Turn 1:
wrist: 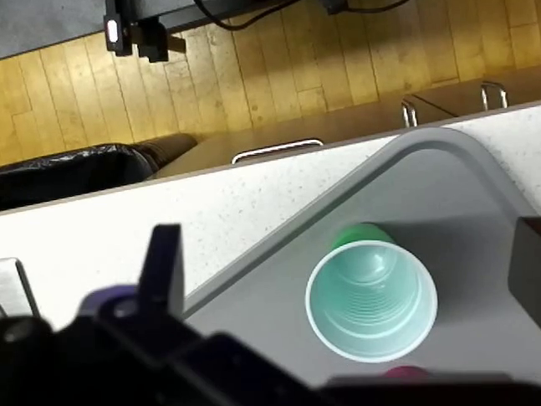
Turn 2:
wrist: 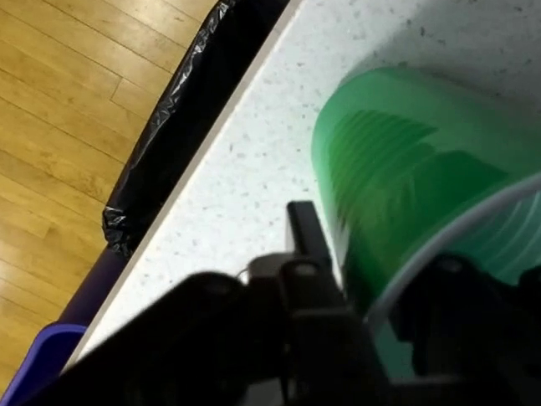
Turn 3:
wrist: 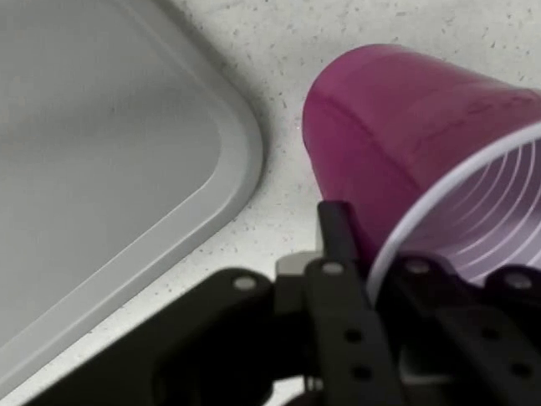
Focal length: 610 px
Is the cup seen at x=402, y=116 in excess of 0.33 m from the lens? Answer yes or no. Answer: no
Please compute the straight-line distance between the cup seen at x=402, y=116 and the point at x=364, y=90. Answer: about 0.035 m
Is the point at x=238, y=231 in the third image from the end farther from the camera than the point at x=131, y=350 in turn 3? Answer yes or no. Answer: yes
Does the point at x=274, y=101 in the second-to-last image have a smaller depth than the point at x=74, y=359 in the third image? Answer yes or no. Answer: yes
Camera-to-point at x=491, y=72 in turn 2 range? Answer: about 0.226 m
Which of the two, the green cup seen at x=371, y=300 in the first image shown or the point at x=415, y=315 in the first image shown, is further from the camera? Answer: the green cup seen at x=371, y=300 in the first image shown
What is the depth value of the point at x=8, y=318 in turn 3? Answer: about 0.364 m
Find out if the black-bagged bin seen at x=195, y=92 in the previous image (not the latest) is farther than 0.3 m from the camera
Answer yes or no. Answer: yes
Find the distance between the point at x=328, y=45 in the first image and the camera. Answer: about 1.350 m
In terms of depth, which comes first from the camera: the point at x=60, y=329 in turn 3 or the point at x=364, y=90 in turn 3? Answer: the point at x=364, y=90 in turn 3
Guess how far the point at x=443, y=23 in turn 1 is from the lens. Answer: about 1.316 m
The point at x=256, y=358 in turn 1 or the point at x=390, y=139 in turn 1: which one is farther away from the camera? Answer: the point at x=390, y=139 in turn 1
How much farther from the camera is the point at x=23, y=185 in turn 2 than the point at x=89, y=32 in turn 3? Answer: 1.003 m
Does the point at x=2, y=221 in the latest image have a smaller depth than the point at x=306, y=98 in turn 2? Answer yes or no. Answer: no
